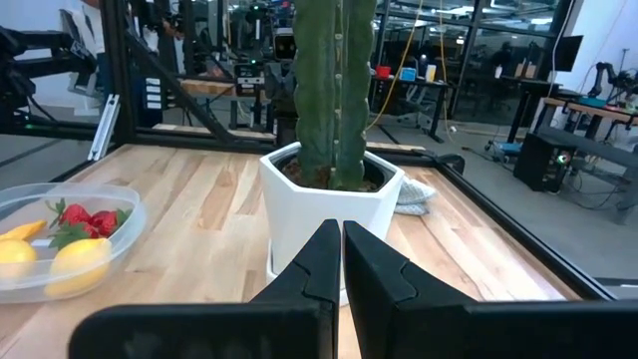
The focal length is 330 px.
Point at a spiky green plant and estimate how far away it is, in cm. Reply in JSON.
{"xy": [333, 21], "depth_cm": 25.1}
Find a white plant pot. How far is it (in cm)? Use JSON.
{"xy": [300, 205], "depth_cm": 27.6}
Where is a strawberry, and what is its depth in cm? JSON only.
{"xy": [105, 218], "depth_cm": 38.8}
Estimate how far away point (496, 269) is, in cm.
42.9
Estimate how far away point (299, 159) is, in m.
0.321
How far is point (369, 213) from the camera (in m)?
0.279
